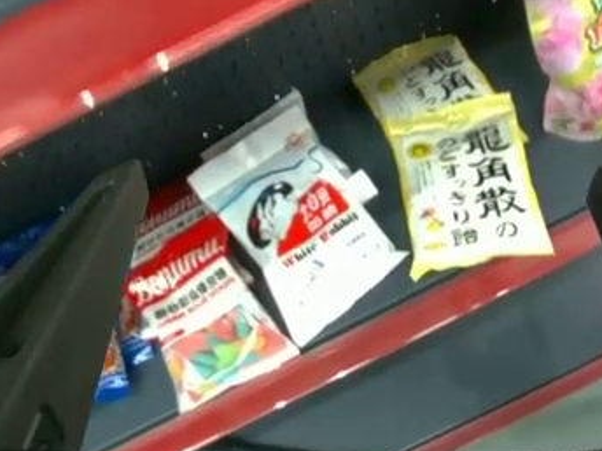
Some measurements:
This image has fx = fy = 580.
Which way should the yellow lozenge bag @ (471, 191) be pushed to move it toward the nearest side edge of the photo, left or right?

right

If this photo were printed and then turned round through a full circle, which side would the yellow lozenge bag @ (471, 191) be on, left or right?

right

